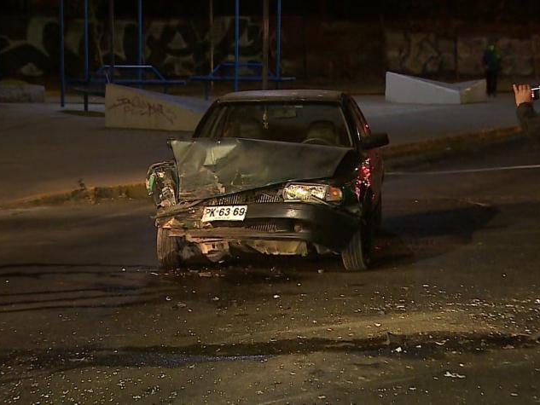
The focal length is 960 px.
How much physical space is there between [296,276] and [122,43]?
108ft

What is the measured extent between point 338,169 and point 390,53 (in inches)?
1361

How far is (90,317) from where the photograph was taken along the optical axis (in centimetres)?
703

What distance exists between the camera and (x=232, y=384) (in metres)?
5.47

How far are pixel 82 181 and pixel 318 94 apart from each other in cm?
521

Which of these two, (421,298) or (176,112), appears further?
(176,112)

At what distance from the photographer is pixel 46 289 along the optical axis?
792 cm

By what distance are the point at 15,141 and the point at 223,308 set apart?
11143 millimetres

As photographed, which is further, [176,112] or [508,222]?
[176,112]

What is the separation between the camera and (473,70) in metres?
42.2

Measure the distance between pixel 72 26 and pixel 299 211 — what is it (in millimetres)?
33401

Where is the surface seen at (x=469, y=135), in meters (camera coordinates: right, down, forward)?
(4.23, -1.41, 20.48)

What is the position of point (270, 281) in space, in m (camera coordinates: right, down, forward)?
(0.01, 0.67, 8.15)

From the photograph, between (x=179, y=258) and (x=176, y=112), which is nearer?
(x=179, y=258)

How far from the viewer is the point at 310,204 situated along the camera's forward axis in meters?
7.90

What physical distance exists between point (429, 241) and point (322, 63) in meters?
31.5

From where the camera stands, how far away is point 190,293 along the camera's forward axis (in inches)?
305

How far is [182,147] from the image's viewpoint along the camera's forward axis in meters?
8.21

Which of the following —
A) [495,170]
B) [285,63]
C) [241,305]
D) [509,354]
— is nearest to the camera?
[509,354]

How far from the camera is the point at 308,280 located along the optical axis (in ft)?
26.9

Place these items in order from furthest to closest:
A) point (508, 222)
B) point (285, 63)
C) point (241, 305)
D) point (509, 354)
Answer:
1. point (285, 63)
2. point (508, 222)
3. point (241, 305)
4. point (509, 354)

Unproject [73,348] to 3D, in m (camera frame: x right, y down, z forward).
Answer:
(-1.28, 0.95, 6.26)

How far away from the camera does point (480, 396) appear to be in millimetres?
5270
